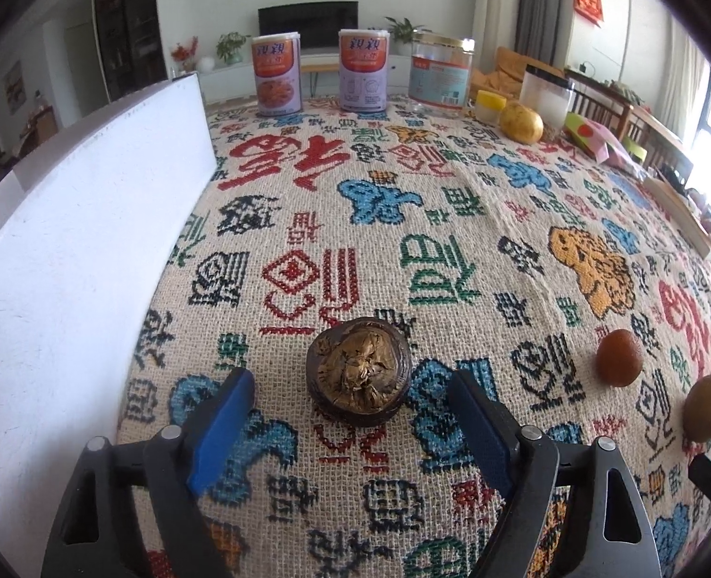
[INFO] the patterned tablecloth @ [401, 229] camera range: 0.182 metres
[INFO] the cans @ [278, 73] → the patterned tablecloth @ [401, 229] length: 0.285 metres
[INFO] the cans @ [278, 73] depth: 0.285 metres
